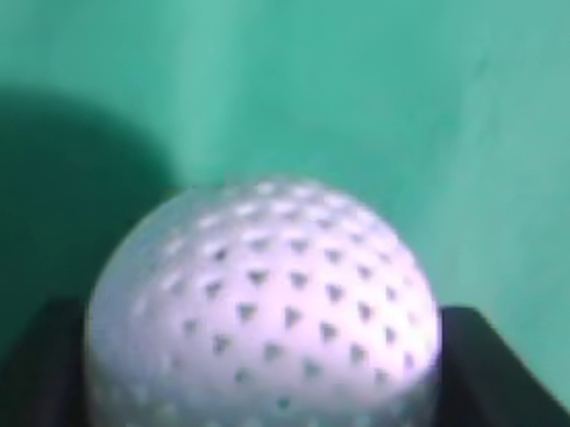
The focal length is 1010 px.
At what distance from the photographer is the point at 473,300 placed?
0.568ft

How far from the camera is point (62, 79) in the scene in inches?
6.37

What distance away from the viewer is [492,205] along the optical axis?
0.17 metres

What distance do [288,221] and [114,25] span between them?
0.217ft

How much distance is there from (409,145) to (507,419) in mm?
79

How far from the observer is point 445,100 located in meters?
0.17

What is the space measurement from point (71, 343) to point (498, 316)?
8.8 cm

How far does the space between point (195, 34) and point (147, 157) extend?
0.071 ft

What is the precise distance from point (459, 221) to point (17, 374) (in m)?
0.09

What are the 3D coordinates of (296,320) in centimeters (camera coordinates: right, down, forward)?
(0.1, 1.0, 10.2)

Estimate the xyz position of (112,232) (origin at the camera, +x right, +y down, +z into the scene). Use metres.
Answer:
(-0.028, 0.003, 0.167)

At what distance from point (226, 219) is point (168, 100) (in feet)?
0.19

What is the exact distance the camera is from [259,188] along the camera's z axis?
0.376 ft

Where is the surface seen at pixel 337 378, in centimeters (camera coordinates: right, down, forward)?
(0.5, 1.6, 10.2)

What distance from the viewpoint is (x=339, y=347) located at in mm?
102

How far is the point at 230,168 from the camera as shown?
16.6 centimetres

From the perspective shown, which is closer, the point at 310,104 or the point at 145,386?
the point at 145,386

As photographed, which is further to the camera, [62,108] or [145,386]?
[62,108]

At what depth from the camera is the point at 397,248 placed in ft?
0.38

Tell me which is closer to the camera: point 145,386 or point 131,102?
point 145,386

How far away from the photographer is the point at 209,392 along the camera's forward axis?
3.97 inches
